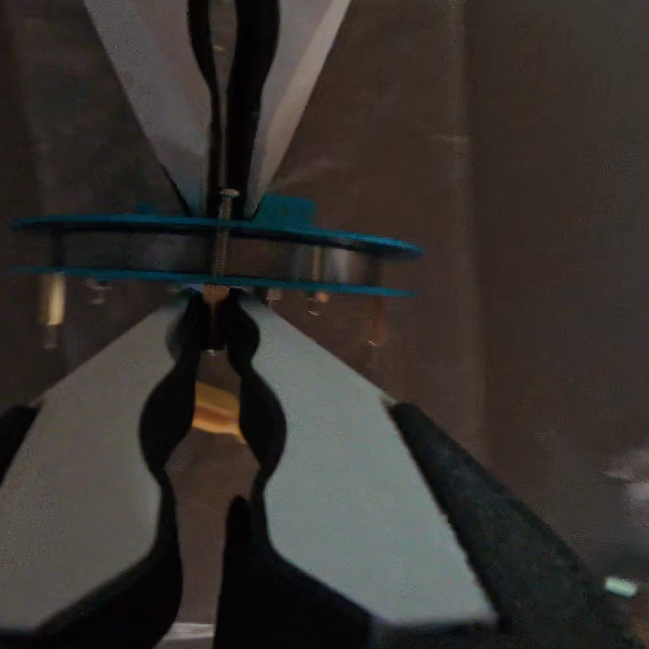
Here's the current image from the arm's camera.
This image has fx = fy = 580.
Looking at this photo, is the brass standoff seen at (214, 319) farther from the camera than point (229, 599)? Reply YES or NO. NO
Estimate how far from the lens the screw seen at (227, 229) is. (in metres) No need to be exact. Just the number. 0.12
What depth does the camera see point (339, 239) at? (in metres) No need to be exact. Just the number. 0.12
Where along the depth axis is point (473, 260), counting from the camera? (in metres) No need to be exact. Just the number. 0.27
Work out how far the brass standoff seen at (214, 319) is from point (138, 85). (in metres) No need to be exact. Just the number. 0.05
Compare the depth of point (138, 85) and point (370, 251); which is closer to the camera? point (138, 85)
